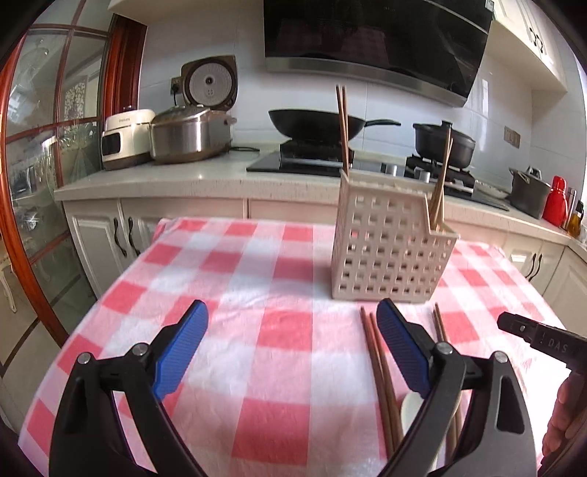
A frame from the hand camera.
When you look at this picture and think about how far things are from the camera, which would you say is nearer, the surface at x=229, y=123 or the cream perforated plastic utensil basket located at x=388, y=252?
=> cream perforated plastic utensil basket located at x=388, y=252
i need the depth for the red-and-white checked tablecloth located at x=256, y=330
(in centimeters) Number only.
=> 22.7
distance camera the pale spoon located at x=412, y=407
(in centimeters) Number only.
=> 13.1
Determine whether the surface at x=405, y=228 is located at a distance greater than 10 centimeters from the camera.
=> Yes.
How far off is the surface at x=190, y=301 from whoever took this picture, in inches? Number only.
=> 10.1
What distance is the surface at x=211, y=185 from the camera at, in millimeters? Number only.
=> 436
